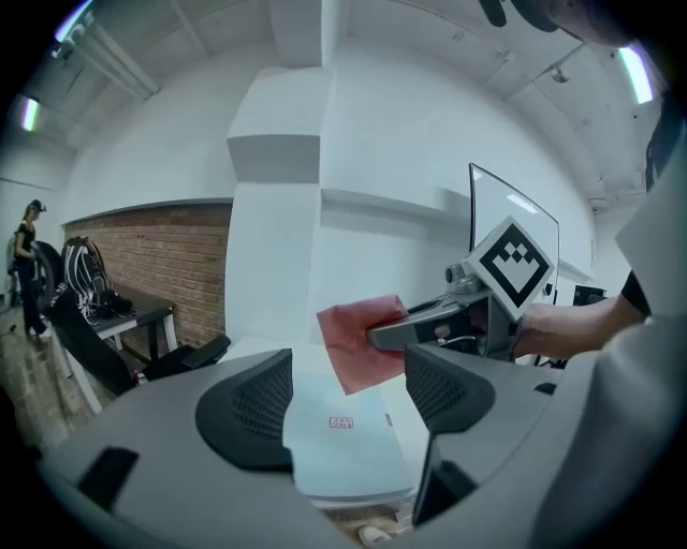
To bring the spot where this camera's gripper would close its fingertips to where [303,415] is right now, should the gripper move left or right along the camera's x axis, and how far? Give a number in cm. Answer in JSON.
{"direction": "left", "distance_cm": 10.3}

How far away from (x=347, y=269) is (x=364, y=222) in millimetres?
286

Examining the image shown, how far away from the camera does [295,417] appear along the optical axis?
10.61 inches

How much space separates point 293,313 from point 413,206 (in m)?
0.802

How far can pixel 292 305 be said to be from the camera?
0.692 meters

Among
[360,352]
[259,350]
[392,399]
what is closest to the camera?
[360,352]

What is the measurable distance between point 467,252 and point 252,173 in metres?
1.355

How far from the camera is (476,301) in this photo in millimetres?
111

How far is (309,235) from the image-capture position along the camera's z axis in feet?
2.240

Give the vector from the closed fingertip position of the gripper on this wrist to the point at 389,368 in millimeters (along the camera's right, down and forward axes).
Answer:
(40, 56, 54)

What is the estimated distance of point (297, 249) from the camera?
681 millimetres

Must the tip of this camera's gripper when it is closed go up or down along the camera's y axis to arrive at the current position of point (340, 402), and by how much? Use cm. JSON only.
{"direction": "down", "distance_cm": 26.9}

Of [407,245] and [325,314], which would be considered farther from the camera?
[407,245]

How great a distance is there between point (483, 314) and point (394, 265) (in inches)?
32.62

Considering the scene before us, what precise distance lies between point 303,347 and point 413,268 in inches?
29.40

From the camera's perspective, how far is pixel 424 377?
0.226 feet

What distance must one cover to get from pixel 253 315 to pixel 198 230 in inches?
28.51

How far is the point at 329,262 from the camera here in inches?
34.88

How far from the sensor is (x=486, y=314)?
10.5cm

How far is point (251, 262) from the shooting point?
0.669 metres

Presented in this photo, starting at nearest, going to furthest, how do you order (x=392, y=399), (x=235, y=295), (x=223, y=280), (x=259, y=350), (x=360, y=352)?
(x=360, y=352), (x=392, y=399), (x=259, y=350), (x=235, y=295), (x=223, y=280)

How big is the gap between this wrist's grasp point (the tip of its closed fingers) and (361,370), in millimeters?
86

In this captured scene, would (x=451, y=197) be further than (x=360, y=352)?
Yes

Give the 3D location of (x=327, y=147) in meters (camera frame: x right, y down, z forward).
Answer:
(-0.093, -0.618, 0.680)

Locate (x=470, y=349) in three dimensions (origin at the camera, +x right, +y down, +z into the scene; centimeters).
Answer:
(11.8, 7.4, 12.3)

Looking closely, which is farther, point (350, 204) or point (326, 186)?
point (350, 204)

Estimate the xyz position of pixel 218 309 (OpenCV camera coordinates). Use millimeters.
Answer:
(-816, 239, 858)
